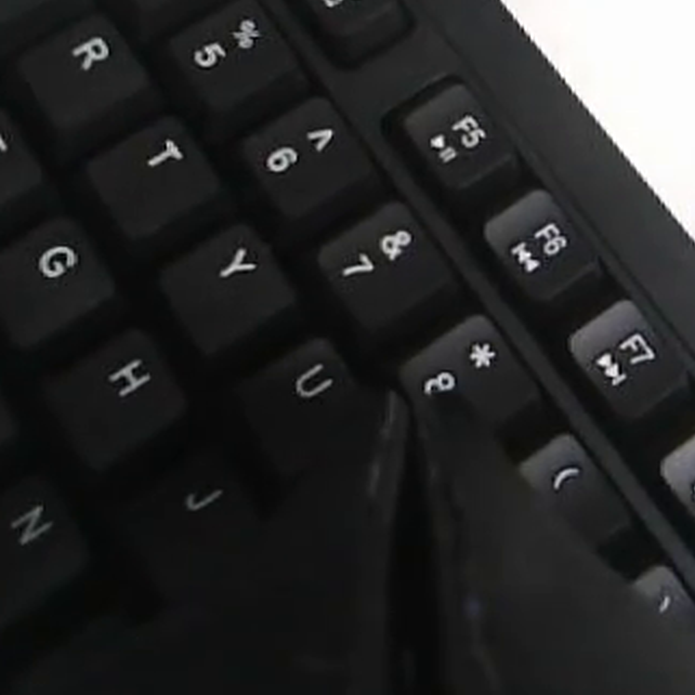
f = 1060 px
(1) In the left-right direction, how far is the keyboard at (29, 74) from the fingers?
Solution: 53 mm left
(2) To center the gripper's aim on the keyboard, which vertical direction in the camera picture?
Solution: up
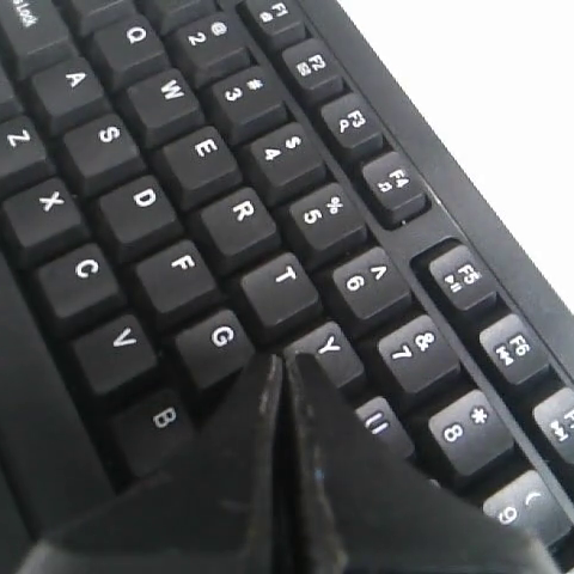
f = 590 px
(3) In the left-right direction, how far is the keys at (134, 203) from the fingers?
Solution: 34 mm left
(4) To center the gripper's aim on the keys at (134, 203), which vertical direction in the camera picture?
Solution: up
